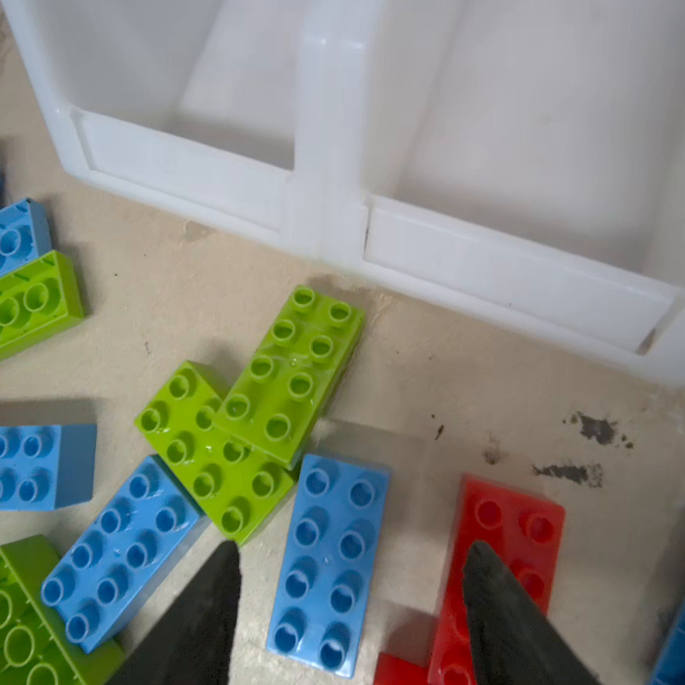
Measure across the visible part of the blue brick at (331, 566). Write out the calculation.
Real size: about 3.2 cm
Endpoints: (283, 557), (371, 574)
Size in pixels = sqrt((371 - 283)^2 + (574 - 557)^2) = 90 px
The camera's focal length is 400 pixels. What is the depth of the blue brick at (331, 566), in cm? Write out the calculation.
Depth = focal length * real size / size in pixels = 400 * 3.2 / 90 = 14.2 cm
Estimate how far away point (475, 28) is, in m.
0.177
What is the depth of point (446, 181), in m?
0.169
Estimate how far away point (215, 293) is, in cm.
18.3
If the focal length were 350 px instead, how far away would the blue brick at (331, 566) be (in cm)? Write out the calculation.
Depth = focal length * real size / size in pixels = 350 * 3.2 / 90 = 12.4 cm
